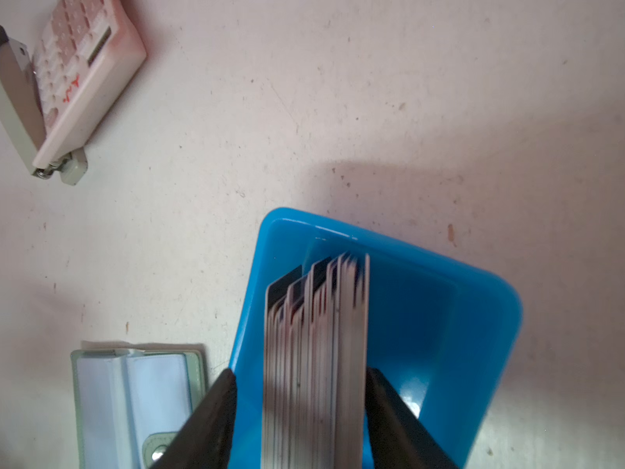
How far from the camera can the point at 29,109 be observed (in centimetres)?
21.4

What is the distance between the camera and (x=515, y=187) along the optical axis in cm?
11.5

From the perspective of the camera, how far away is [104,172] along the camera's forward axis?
22.3 cm

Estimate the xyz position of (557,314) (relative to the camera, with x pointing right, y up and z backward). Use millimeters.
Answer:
(96, -29, -110)

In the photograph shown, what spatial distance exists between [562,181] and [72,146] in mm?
325

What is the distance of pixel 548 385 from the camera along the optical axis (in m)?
0.111

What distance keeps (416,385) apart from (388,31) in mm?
159

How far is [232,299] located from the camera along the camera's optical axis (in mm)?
169

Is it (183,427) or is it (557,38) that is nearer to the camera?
(183,427)

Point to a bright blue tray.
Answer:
(443, 317)

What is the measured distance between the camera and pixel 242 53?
0.167 m

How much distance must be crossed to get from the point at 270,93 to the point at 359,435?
0.534 ft

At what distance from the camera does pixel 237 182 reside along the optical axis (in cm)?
16.8

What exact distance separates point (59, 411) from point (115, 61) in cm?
31.6

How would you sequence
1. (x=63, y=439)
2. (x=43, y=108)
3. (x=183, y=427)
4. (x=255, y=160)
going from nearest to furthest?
(x=183, y=427), (x=255, y=160), (x=43, y=108), (x=63, y=439)

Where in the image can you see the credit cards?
(318, 344)

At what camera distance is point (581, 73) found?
0.353 ft

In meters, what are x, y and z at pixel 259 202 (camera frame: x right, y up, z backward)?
(-0.033, 0.019, -0.161)
